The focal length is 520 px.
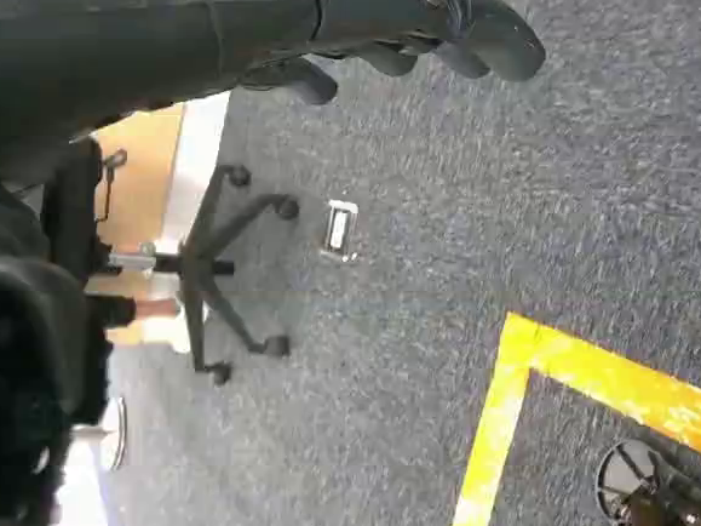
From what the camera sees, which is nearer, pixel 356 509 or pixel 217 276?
pixel 356 509

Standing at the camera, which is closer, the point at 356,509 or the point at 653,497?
the point at 653,497

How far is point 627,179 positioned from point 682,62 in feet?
0.437

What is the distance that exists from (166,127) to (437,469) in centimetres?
124.1

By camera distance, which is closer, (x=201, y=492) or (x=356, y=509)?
(x=356, y=509)

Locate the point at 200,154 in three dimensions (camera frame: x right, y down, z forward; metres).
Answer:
(-0.437, -0.322, 1.584)

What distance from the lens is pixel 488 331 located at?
2.229 ft

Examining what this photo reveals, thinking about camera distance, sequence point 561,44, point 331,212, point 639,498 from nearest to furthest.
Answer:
point 639,498 → point 561,44 → point 331,212

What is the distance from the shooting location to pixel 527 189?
0.657 metres

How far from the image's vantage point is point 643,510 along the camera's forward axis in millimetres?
425

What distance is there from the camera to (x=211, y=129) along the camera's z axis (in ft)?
5.188

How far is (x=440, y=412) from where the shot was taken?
2.400ft

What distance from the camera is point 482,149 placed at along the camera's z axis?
0.731 metres

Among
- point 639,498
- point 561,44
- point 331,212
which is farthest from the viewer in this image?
point 331,212

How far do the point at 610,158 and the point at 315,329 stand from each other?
63.8 cm

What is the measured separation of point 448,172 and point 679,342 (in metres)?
0.413

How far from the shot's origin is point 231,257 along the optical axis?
4.576ft

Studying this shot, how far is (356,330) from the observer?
3.014 ft

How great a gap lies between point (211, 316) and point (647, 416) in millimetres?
1150

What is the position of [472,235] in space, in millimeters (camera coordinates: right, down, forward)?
(176, -39, 726)

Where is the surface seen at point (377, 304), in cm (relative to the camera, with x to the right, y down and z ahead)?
(4.8, 7.1, 88.4)

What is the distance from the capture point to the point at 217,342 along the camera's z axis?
1384 millimetres

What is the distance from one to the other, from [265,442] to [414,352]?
48.2 centimetres
